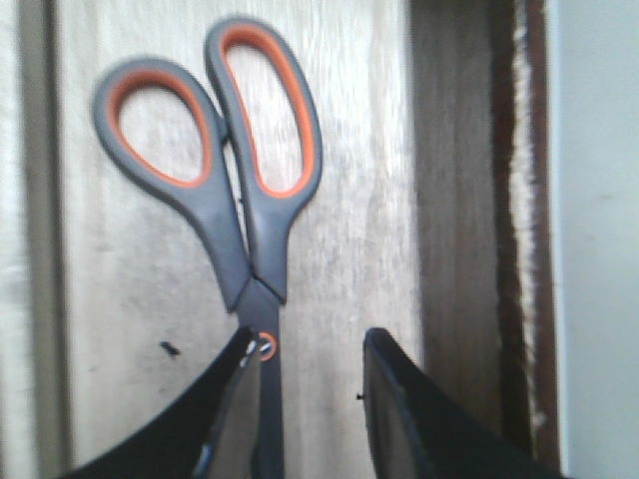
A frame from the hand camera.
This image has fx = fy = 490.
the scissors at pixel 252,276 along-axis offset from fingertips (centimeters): 6.2
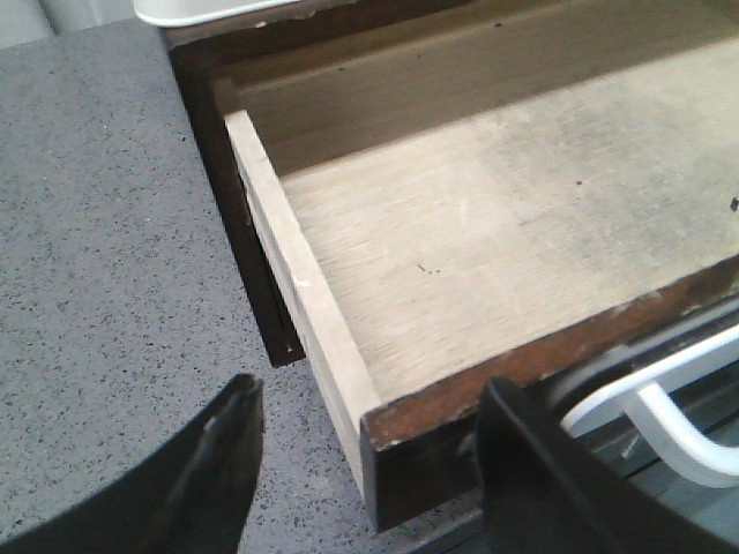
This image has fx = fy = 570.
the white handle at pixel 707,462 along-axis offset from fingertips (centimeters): 2.1
